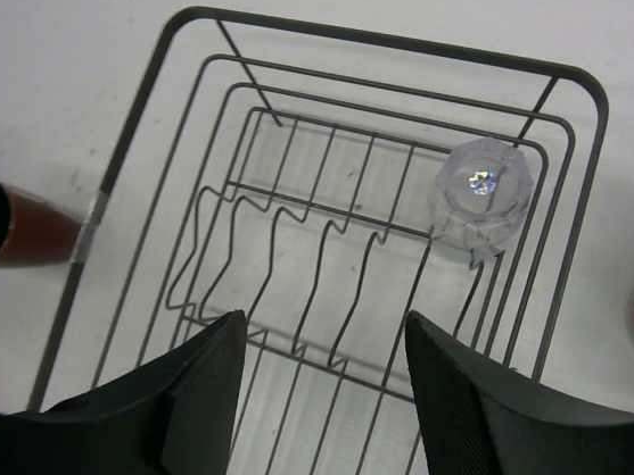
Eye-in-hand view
Tell me the distance from the camera to pixel (420, 469). Answer in centimeters. roughly 30.1 centimeters
Along the optical axis, what's the offset from pixel (556, 246) to pixel (99, 290)? Answer in centimeters. roughly 9.0 centimeters
How far away from the viewer does pixel (565, 136) sit? Answer in centimeters. roughly 31.2 centimeters
Camera distance of pixel (260, 383)? Answer in centimeters. roughly 34.1 centimeters
Can you tell if pixel (93, 209) is more than 10 centimeters away from the camera? yes
What depth does the camera see pixel (598, 291) at? Answer in centimeters. roughly 29.1 centimeters
What's the spatial distance between pixel (556, 246) and pixel (565, 136)? Answer in centimeters. roughly 7.8 centimeters
